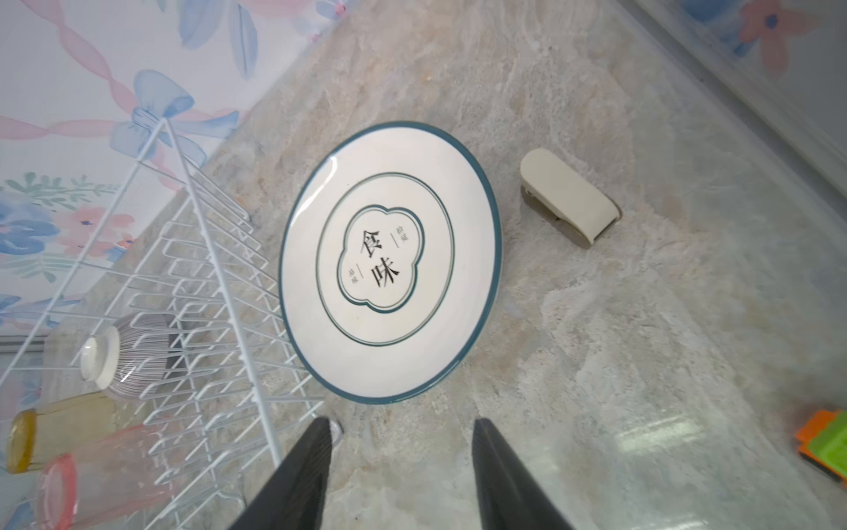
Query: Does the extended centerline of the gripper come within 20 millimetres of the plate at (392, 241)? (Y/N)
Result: Y
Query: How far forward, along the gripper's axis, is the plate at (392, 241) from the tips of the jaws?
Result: About 168 millimetres
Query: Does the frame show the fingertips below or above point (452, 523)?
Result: Above
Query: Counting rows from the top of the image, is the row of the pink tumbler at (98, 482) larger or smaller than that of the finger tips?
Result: Larger
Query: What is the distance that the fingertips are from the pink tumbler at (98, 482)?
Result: About 359 millimetres
